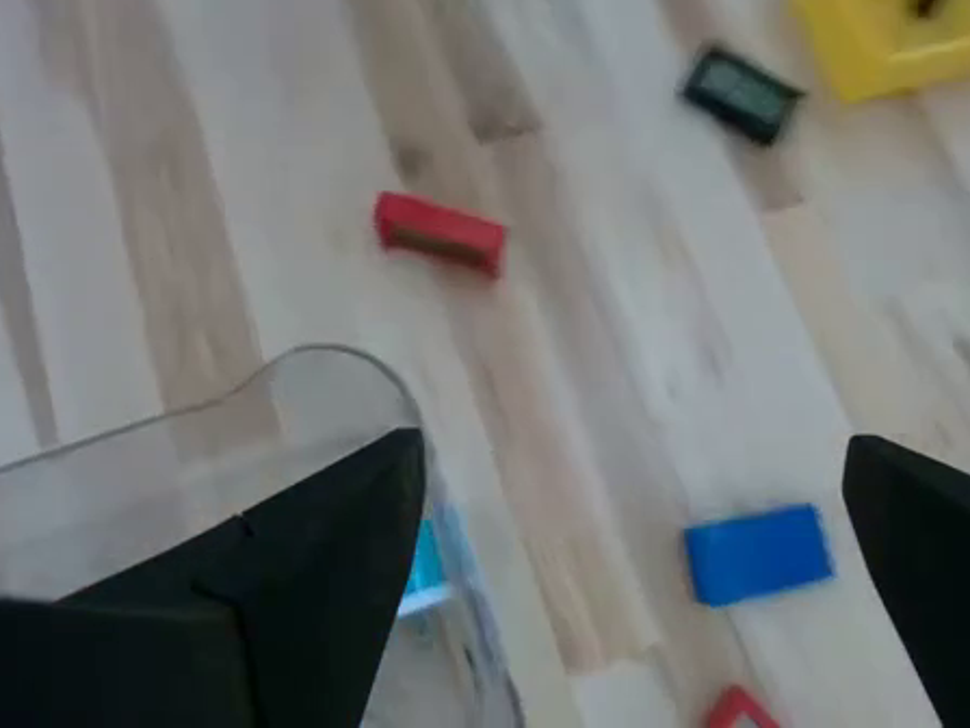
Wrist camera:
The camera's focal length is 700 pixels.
If this photo were rotated 90 degrees clockwise, would the red block near (x=440, y=230) be above or below the black rectangle? Above.
Pushing the black rectangle leftward: does that bring it nearer the image centre? Yes.
If someone blew on the blue block near (x=758, y=551) from the side facing the middle of the photo, which way would it drift in the image, right or left? Right.
For an arm entering from the right edge of the camera's view, which of the blue block near (x=758, y=551) or the red block near (x=440, y=230) is first in line? The blue block.
